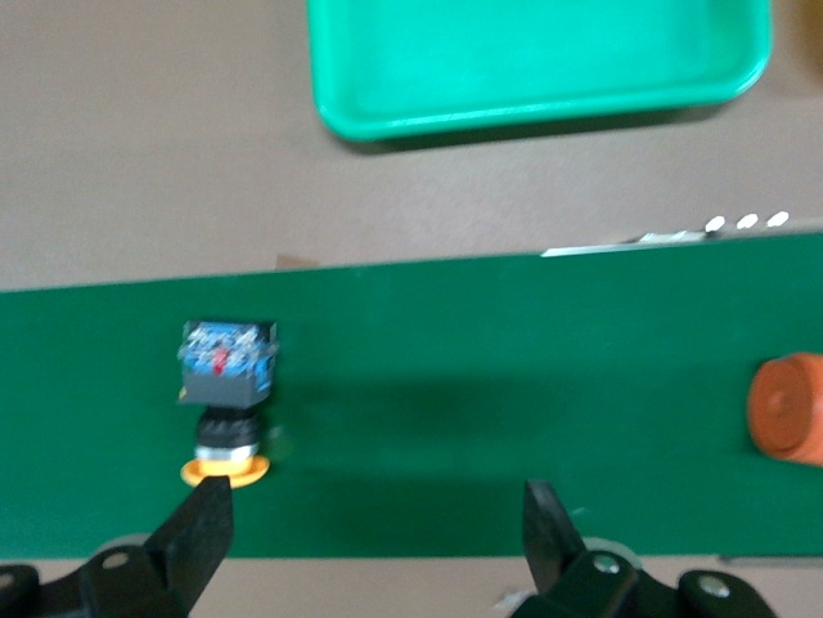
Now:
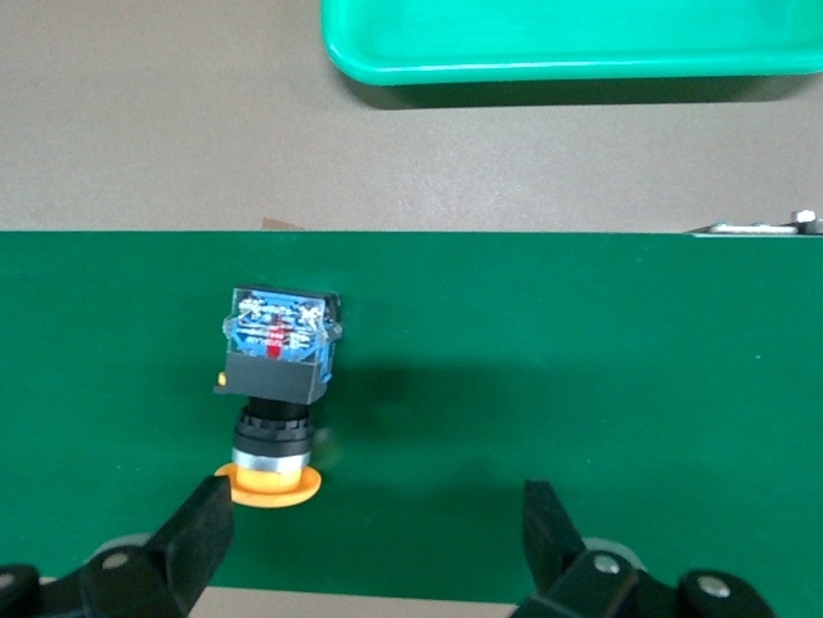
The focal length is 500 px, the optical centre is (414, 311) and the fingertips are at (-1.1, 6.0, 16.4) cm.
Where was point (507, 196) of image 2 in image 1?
[479, 221]
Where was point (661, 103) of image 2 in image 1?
[603, 133]
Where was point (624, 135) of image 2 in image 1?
[574, 163]
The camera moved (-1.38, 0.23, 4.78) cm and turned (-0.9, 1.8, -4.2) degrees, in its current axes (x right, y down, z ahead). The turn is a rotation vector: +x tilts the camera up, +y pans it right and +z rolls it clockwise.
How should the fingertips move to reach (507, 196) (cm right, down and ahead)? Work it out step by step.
Match in image 1: (479, 221)
Lens distortion: small
With the camera's turn undone = (479, 221) rotated by (0.9, -1.8, 4.2) degrees = (470, 218)
Parallax in x = 470 - 507 = -37 px
Pixels from centre = 470 - 414 = 56 px
Depth = (focal length · move right - pixels from centre · move ahead) / parallax = (500 · (-1.38) - 56 · 4.78) / (-37) = (-690 - 267.68) / (-37) = -957.68 / (-37) = 25.9 cm
Right of the camera = (x - centre x) · depth / focal length = (507 - 414) · 25.9 / 500 = 4.8 cm
Down from the camera = (y - centre y) · depth / focal length = (196 - 311) · 25.9 / 500 = -6.0 cm
From the fingertips = (right, down, depth) - fingertips = (4.8, -6.0, 25.9) - (-1.1, 6.0, 16.4) = (5.9, -12.0, 9.5) cm
Between the fingers? no
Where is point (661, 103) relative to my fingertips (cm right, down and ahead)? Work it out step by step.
Match in image 1: (603, 133)
Lens distortion: small
With the camera's turn undone = (603, 133) rotated by (0.9, -1.8, 4.2) degrees = (599, 140)
Parallax in x = 599 - 661 = -62 px
Pixels from centre = 599 - 414 = 185 px
Depth = (focal length · move right - pixels from centre · move ahead) / parallax = (500 · (-1.38) - 185 · 4.78) / (-62) = (-690 - 884.3) / (-62) = -1574.3 / (-62) = 25.4 cm
Right of the camera ≈ 12.8 cm
Down from the camera ≈ -10.6 cm
From the fingertips = (right, down, depth) - fingertips = (12.8, -10.6, 25.4) - (-1.1, 6.0, 16.4) = (13.9, -16.6, 9.0) cm
Between the fingers? no
